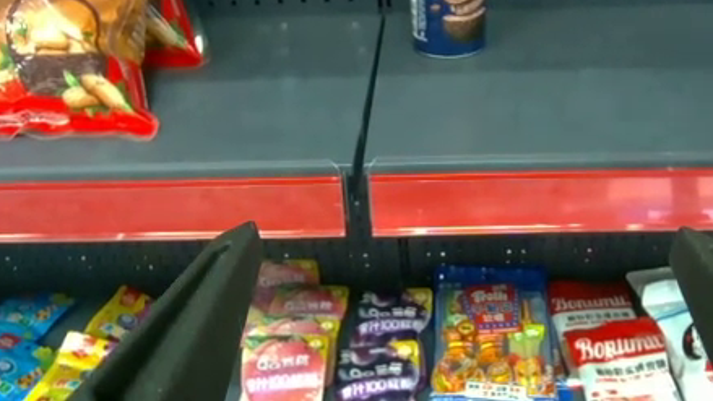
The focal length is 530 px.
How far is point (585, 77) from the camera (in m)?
0.431
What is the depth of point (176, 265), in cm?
80.9
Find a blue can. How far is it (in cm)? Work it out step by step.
Location: (460, 20)
Edges: (411, 12), (484, 12)
Apparent span = 484 − 411 = 73 px
Physical span ≈ 6.2 cm
Depth = focal length × physical span / apparent span = 530 × 6.2 / 73 = 45.0 cm
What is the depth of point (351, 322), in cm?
75.1
